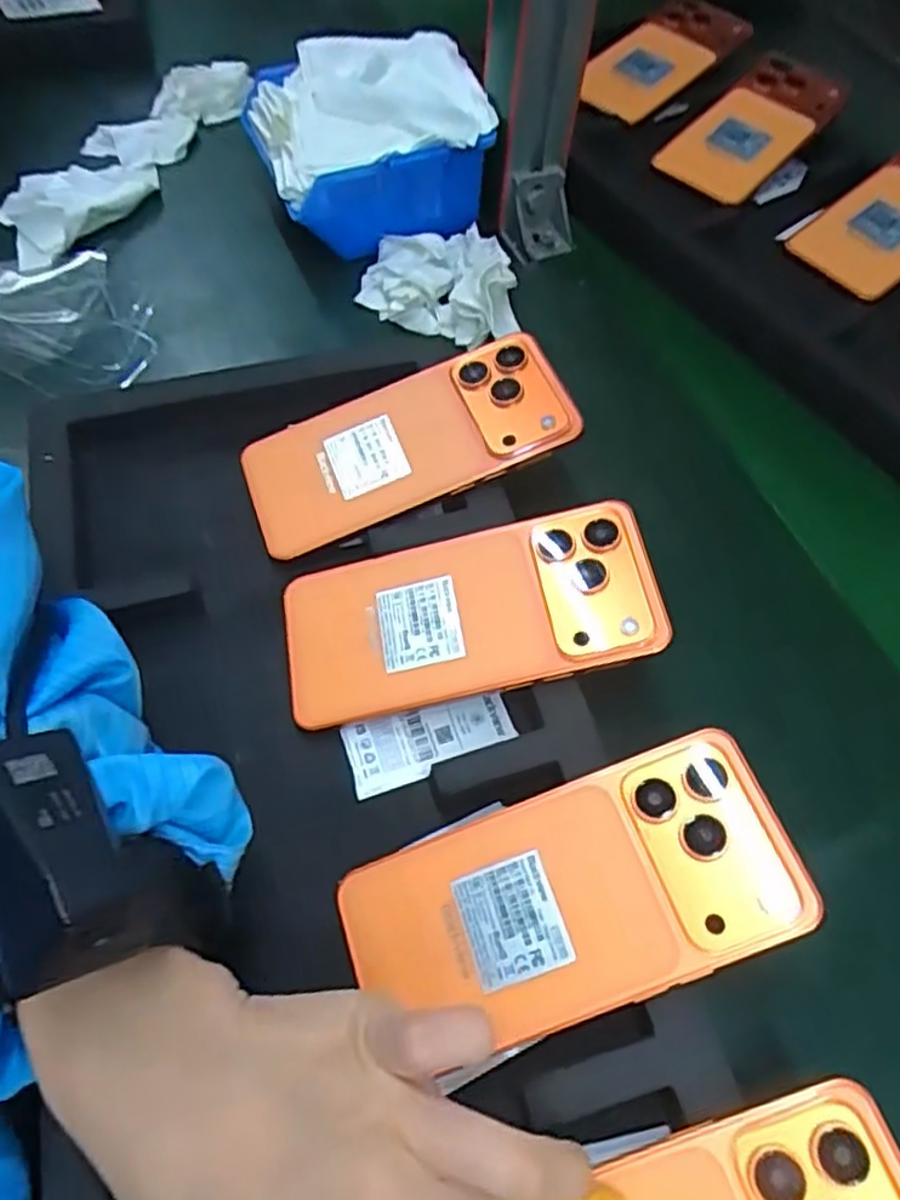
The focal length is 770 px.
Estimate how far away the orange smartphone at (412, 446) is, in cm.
38.8
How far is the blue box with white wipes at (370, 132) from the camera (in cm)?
51.0
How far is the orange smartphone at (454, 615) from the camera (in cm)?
34.2
